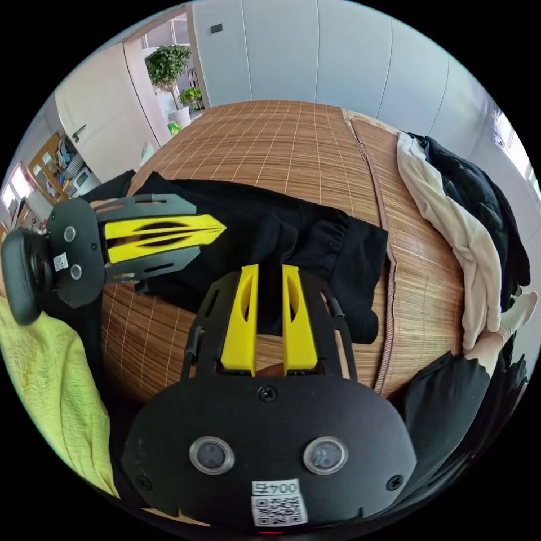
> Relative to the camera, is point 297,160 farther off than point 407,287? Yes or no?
yes
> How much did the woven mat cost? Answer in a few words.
Can't tell from the photo
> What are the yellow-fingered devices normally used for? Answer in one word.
Gripping
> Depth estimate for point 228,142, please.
about 46.2 centimeters
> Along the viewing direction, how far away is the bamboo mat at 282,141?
about 44.8 centimeters
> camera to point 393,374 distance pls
about 19.9 centimeters
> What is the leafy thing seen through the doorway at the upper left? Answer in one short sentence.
It is a green plant.
